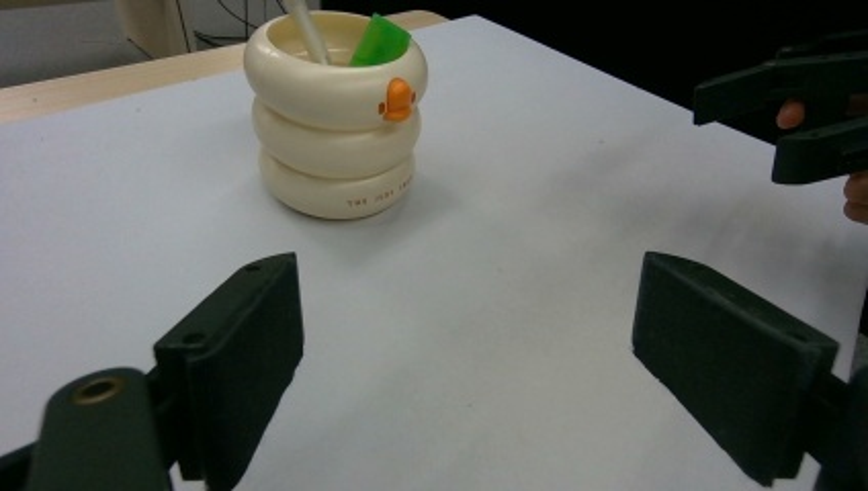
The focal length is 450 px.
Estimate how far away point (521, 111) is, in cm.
43.2
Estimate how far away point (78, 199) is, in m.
0.267
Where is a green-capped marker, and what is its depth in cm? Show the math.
Location: (383, 43)
Edges: (363, 39), (400, 56)
Span in pixels = √((400 − 363)² + (56 − 39)²) = 41 px
Actual span ≈ 2.3 cm
Distance = focal length × actual span / span in pixels = 450 × 2.3 / 41 = 25.2 cm
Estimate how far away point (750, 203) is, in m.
0.375
